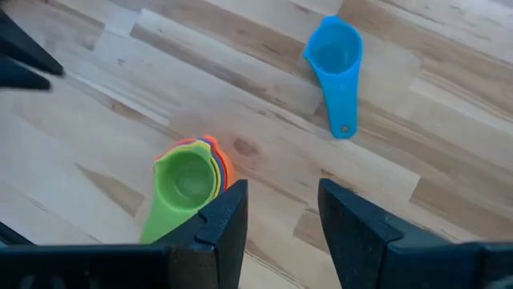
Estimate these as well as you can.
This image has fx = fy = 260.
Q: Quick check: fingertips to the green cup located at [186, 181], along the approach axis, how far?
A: 15.3 centimetres or so.
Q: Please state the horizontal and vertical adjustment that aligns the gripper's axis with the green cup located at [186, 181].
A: The gripper should go 9.2 centimetres to the left and 7.9 centimetres down.
